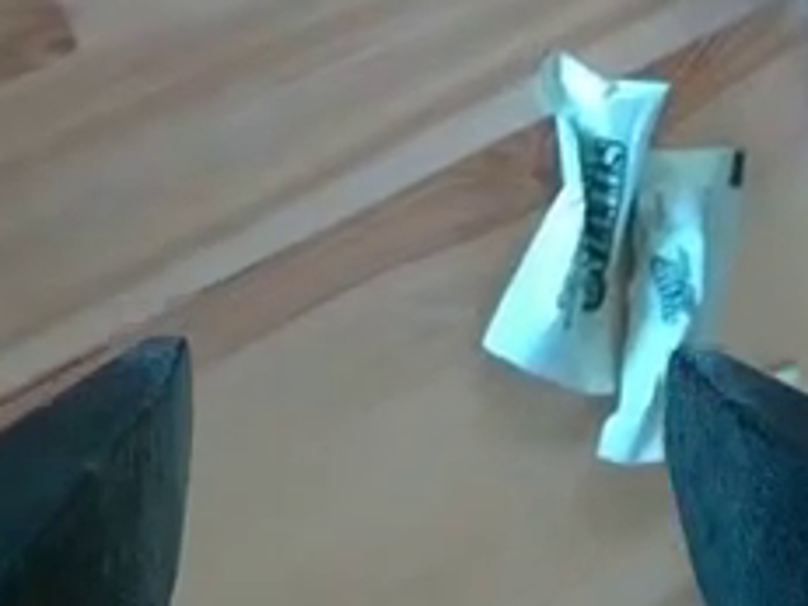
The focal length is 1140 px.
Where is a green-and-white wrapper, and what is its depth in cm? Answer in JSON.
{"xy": [554, 331], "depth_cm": 20.9}
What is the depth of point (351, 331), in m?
0.200
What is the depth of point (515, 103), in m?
0.209
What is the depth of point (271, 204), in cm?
19.3
